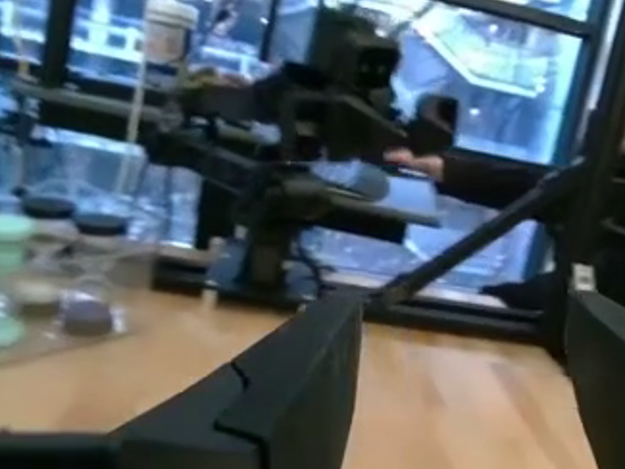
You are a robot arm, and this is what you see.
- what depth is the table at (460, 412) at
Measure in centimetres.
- 55.9cm
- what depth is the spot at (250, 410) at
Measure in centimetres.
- 6.6cm
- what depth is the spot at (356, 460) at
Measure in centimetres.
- 46.3cm
